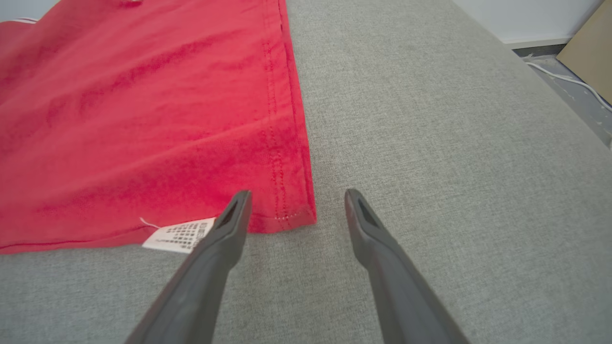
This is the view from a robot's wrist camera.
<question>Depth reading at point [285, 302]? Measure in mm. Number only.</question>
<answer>116</answer>
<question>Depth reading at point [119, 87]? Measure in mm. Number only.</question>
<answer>182</answer>
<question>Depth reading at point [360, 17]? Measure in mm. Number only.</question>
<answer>238</answer>
